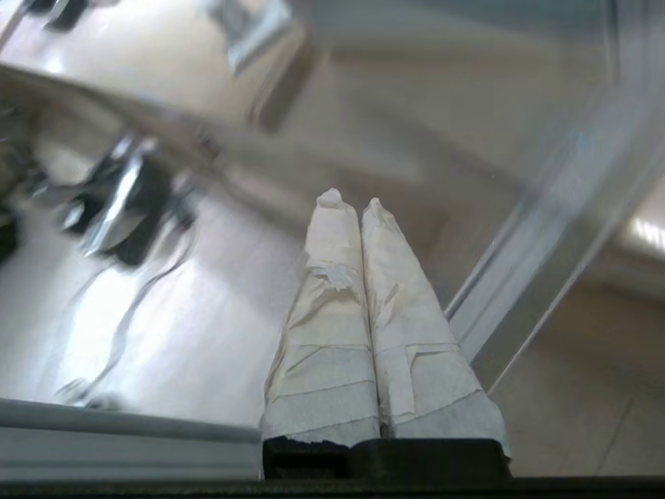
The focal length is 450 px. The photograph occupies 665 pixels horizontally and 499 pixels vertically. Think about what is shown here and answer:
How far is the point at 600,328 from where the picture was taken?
2.355 ft

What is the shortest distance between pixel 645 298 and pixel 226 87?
697mm

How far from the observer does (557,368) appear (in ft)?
2.465

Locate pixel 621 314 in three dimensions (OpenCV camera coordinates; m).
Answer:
(0.443, 0.100, 0.704)

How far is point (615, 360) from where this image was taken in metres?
0.698

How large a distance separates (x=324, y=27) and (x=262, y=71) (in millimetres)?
153

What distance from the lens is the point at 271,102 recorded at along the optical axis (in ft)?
1.795

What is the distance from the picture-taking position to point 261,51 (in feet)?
2.055

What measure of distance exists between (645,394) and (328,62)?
0.645 metres

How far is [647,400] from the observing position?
66.2 centimetres

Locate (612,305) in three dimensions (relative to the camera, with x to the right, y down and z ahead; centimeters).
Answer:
(43.5, 8.7, 71.3)

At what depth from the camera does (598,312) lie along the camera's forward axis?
2.371 ft

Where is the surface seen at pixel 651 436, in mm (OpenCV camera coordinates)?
(454, 267, 652)

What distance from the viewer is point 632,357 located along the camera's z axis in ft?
2.250

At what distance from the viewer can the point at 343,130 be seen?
50.3 cm
